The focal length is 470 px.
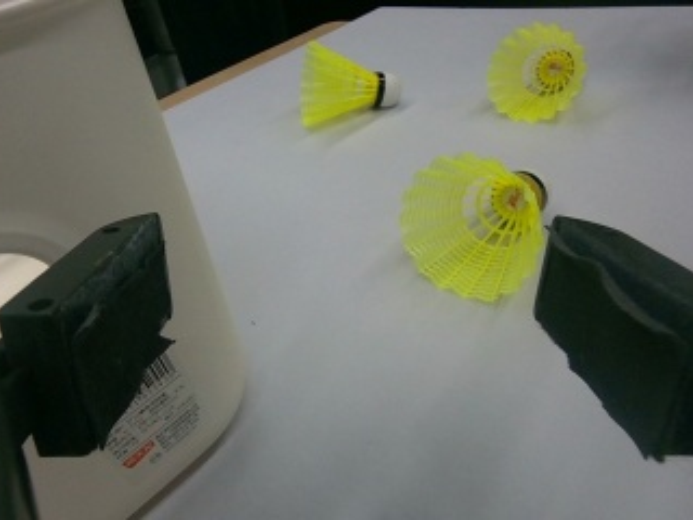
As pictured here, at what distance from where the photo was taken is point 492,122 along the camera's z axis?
34.7 cm

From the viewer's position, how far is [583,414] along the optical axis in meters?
0.16

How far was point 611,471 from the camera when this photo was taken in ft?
0.49

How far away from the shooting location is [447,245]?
229 mm

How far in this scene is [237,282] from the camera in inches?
9.41

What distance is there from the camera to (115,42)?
10.2 centimetres

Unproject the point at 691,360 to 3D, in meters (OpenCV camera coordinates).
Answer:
(0.048, 0.014, 0.067)

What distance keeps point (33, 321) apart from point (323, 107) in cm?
32.5

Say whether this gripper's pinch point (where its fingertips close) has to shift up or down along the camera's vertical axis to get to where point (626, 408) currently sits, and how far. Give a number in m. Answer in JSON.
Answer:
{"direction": "down", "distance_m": 0.017}

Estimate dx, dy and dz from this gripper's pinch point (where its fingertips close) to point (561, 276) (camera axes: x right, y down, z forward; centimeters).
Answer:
(3.6, -0.3, -2.2)

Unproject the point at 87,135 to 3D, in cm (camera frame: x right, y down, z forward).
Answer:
(-5.7, -2.8, 10.0)

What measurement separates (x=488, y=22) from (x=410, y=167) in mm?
336

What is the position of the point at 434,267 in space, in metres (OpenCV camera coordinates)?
(0.041, 0.004, 0.226)

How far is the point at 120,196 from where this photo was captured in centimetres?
11.1

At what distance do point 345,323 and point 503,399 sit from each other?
2.81 inches

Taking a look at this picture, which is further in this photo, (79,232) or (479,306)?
(479,306)

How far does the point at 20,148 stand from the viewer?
0.293 ft

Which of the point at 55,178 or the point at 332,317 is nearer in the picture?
the point at 55,178

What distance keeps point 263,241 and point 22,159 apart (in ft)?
0.58

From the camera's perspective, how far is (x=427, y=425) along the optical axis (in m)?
0.17

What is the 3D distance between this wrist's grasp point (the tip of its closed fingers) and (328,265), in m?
0.13

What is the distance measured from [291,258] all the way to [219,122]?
221 mm

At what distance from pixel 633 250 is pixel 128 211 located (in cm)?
10.8

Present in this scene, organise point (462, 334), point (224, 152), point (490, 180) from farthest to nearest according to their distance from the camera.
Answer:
point (224, 152), point (490, 180), point (462, 334)

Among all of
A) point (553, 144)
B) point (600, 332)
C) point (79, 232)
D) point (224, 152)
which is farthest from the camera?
point (224, 152)

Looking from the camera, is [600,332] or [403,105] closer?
[600,332]

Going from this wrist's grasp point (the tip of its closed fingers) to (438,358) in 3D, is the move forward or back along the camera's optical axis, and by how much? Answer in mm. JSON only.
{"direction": "forward", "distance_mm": 76}
